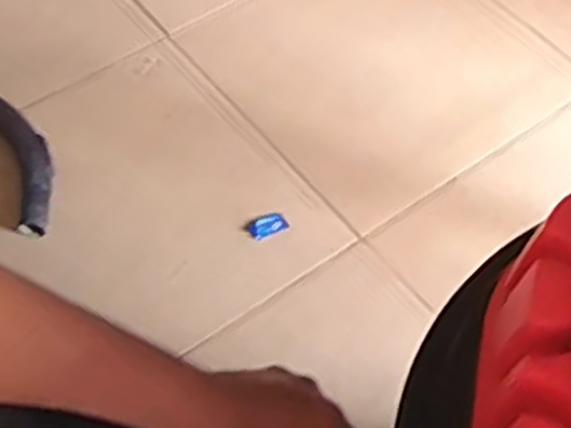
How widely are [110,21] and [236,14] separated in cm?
17.9

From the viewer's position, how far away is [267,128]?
1052mm

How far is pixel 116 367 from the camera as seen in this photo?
1.192 feet

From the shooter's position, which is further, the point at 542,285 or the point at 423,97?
the point at 423,97

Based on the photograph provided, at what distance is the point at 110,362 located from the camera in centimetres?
36.1

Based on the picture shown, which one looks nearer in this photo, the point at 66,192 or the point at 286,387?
the point at 286,387

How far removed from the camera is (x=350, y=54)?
113.4 cm

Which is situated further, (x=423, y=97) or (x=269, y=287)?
(x=423, y=97)

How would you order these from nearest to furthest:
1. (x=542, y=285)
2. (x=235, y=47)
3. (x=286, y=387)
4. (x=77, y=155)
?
(x=542, y=285)
(x=286, y=387)
(x=77, y=155)
(x=235, y=47)

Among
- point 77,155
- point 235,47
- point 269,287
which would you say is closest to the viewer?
point 269,287

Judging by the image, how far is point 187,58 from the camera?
1.093 m

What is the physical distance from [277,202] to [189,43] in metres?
0.265

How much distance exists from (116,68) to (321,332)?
1.494ft

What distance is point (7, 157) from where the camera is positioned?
3.280 ft

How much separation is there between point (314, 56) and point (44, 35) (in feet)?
1.237

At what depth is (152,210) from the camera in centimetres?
96.8

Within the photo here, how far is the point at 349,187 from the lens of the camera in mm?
1008

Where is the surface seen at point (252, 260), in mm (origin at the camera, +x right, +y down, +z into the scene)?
(-37, 51, 935)

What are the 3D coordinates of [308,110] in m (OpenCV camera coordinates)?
(0.028, -0.130, 1.076)

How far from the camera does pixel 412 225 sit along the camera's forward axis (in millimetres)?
968

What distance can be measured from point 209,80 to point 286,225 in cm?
24.0

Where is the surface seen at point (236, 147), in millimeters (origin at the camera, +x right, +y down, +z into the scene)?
(-59, -81, 1030)

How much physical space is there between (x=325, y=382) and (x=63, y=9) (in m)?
0.679
